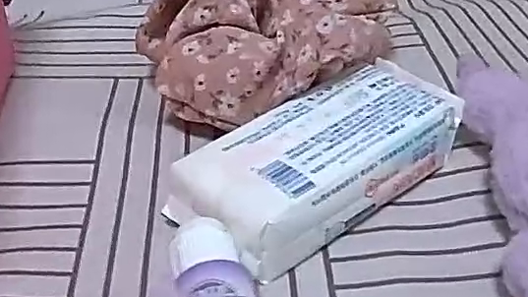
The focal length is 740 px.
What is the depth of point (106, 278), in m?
0.20
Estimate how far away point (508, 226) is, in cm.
20.8
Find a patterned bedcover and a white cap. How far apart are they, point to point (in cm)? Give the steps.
Patterned bedcover: pixel (52, 284), depth ~ 20.2 cm
White cap: pixel (205, 240), depth ~ 18.8 cm
Gap in the image plane ~ 4.7 cm
Depth gap = 20.2 - 18.8 = 1.4 cm
Straight-line distance = sqrt(gap in the image plane**2 + depth gap**2) = sqrt(4.7**2 + 1.4**2) = 4.9 cm
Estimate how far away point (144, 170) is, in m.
0.24
